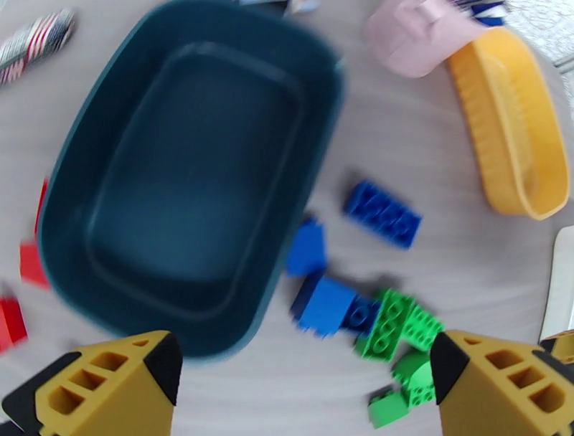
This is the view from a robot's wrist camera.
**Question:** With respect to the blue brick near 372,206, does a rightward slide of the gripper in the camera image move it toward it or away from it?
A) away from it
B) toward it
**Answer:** B) toward it

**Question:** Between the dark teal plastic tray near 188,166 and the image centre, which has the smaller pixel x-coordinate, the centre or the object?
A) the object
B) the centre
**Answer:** A) the object

